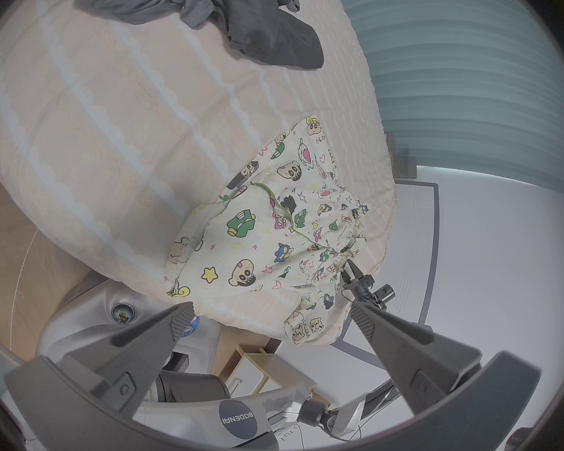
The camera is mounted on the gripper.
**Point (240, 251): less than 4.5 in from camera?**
no

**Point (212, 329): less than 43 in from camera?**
yes

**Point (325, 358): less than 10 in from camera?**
no

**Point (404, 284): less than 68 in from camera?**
yes

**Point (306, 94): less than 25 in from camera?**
yes

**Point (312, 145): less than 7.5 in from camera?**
no

